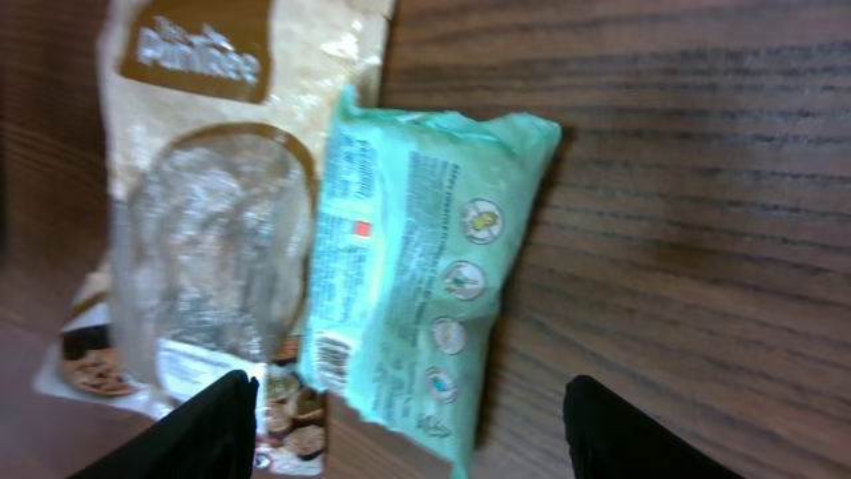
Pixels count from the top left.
the green packet at (432, 173) alignment move from the tool axis (metres):
right: 0.003, then up: 0.036
the tan printed label at (196, 52) relative offset (hand frame) (metres):
left: 0.091, then up: 0.067, then forward: 0.115
forward gripper travel left to the green packet at (432, 173) (metres):
0.051
required lateral move for the barcode at (333, 350):
left
TCP to the barcode at (333, 350) along tool axis (metres):
0.061
